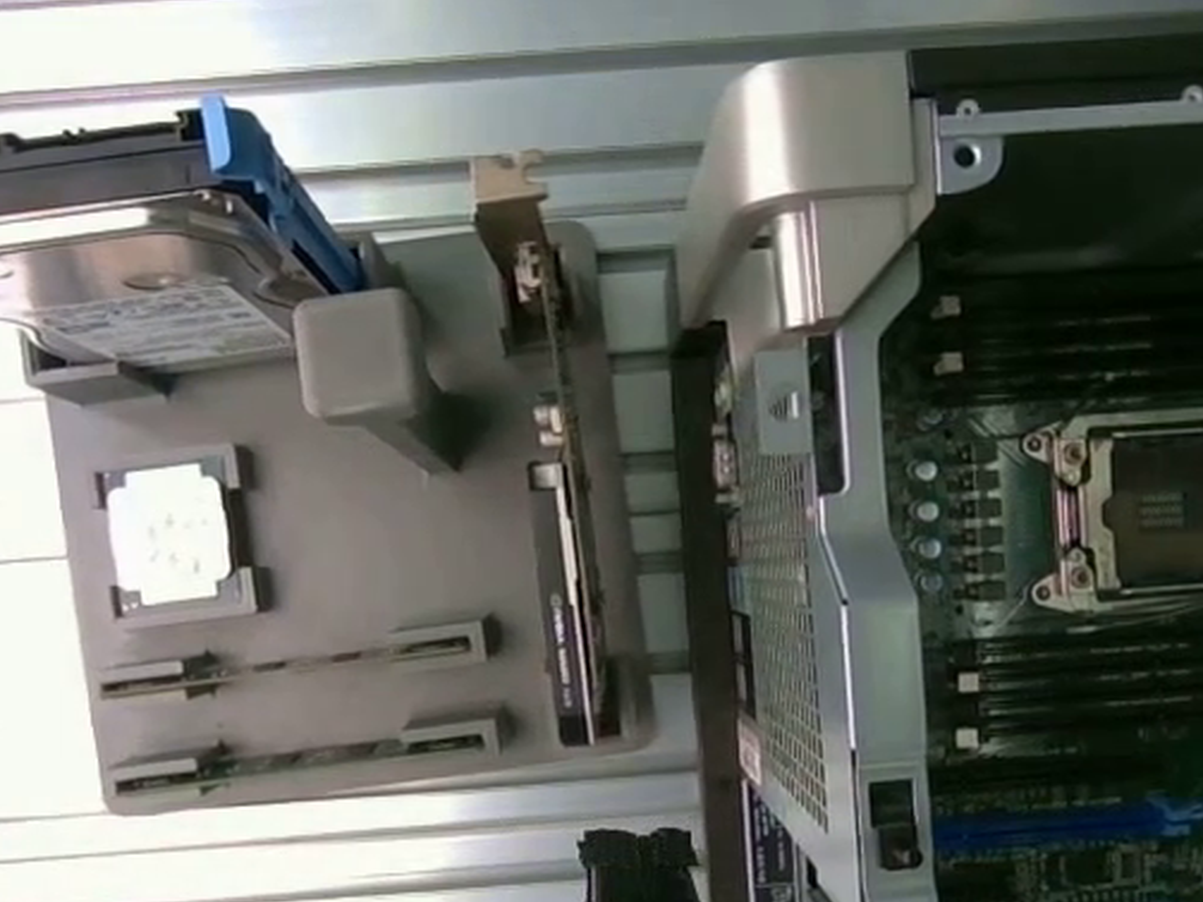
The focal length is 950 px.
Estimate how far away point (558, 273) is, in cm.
32.6
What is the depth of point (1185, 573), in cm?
35.3
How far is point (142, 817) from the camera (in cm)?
37.2
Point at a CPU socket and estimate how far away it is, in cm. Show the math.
Position in the image: (1161, 494)
Opposite edges: (1153, 412), (1165, 603)
Size in pixels = √((1165 - 1153)² + (603 - 412)²) = 191 px
Physical size ≈ 7.2 cm
Distance from the camera = focal length · physical size / size in pixels = 950 · 7.2 / 191 = 35.8 cm
